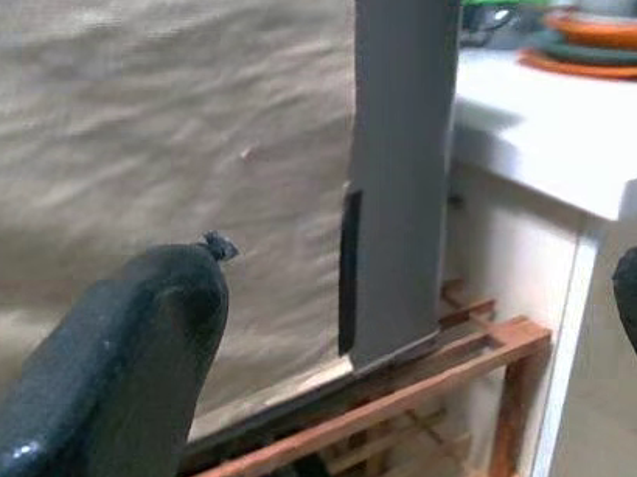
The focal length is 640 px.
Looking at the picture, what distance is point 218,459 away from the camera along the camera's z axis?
0.412 metres

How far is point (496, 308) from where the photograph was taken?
598 millimetres

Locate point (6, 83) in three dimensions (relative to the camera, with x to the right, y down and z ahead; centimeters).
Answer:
(-13.1, -6.6, 27.3)

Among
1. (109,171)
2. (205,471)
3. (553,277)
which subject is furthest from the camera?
(553,277)

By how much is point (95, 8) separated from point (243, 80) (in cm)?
7.8

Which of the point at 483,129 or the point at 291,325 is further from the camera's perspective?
the point at 483,129

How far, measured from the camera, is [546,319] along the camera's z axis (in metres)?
0.547

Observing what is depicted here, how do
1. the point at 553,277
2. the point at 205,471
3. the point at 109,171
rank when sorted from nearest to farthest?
the point at 109,171, the point at 205,471, the point at 553,277

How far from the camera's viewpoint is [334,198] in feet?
1.276

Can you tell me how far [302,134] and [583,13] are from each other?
65.7cm

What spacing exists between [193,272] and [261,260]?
0.946 ft

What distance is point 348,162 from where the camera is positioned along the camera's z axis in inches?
15.08

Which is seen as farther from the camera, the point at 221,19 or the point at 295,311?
the point at 295,311

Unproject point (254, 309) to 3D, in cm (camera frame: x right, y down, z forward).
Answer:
(-3.9, 4.4, 39.4)

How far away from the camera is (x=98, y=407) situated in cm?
6.5

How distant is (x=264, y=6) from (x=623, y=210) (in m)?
0.300

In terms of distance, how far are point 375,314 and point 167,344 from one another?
0.378 metres

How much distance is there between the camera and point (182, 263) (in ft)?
0.299

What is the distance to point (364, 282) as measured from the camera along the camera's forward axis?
1.424ft

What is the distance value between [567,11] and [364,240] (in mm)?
625

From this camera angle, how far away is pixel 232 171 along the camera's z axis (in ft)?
1.127

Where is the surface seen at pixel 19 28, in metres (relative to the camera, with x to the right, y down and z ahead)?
(-0.124, -0.087, 0.268)
